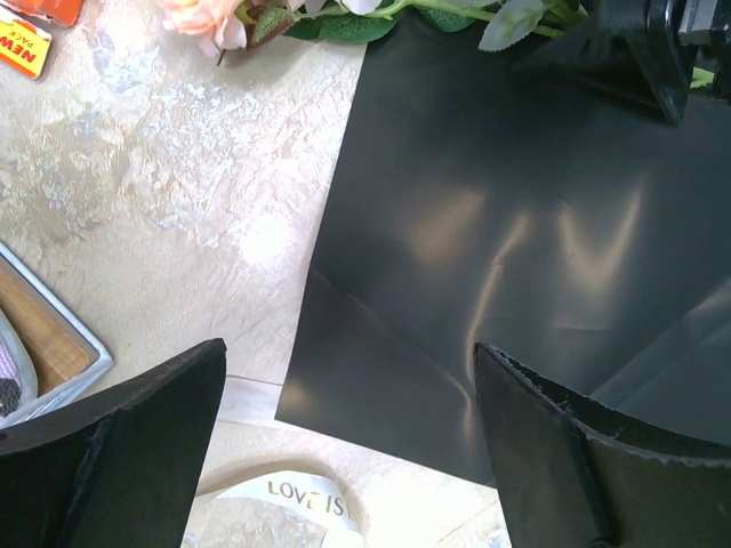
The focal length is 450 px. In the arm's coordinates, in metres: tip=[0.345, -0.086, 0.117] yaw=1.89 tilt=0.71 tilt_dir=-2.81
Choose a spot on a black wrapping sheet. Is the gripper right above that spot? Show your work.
Black wrapping sheet: at (491, 228)
Spot straight below the gripper: (357, 296)
Error right in the image ≈ 0.075 m
Error up in the image ≈ 0.038 m
Image right, in the arm's axes = (cos(yaw), sin(yaw)) = (cos(1.89), sin(1.89)) = (-0.314, 0.949)
Image up, in the arm's axes = (-sin(yaw), cos(yaw)) = (-0.949, -0.314)
Move = error right × image right + error up × image up = 0.075 × (-0.314, 0.949) + 0.038 × (-0.949, -0.314) = (-0.060, 0.059) m
Target = tip + move = (0.345, -0.086) + (-0.060, 0.059) = (0.285, -0.027) m
Length of the move = √((-0.060)² + 0.059²) = 0.084 m
Lined up (within 0.02 m)? 0.084 ≥ 0.02, so no
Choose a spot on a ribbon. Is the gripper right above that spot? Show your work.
Ribbon: at (299, 494)
Spot straight below the gripper: (357, 296)
Error right in the image ≈ -0.033 m
Error up in the image ≈ -0.115 m
Image right, in the arm's axes = (cos(yaw), sin(yaw)) = (cos(1.89), sin(1.89)) = (-0.314, 0.949)
Image up, in the arm's axes = (-sin(yaw), cos(yaw)) = (-0.949, -0.314)
Move = error right × image right + error up × image up = -0.033 × (-0.314, 0.949) + (-0.115) × (-0.949, -0.314) = (0.119, 0.005) m
Target = tip + move = (0.345, -0.086) + (0.119, 0.005) = (0.464, -0.081) m
Length of the move = √(0.119² + 0.005²) = 0.119 m
Lined up (within 0.02 m)? 0.119 ≥ 0.02, so no
